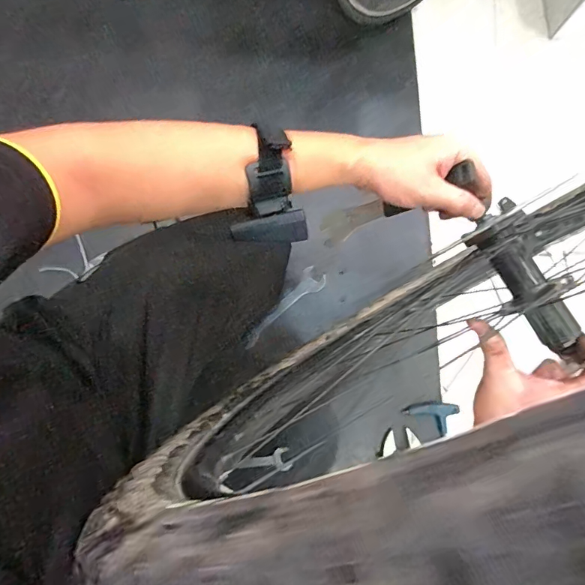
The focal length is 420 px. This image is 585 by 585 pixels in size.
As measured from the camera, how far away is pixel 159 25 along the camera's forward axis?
95.0 centimetres

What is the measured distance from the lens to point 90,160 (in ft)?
0.96

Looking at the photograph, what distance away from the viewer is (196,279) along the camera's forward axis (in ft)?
1.25

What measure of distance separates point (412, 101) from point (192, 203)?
2.805 ft

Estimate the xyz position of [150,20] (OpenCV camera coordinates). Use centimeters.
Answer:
(-33.9, -66.0, 94.3)

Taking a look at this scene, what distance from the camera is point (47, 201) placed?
266 millimetres

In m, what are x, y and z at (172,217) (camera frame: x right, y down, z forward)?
(-0.100, -0.068, 0.350)

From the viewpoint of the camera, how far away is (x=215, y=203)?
35.0 centimetres

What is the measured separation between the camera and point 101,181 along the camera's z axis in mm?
303

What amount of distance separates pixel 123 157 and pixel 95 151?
0.74 inches

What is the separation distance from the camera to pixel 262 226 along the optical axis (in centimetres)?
37.4

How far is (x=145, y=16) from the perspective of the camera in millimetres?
933

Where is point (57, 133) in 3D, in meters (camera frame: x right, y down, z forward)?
(-0.165, -0.115, 0.287)

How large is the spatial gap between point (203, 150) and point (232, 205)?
5.6 centimetres

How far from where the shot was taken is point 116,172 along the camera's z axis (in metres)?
0.30
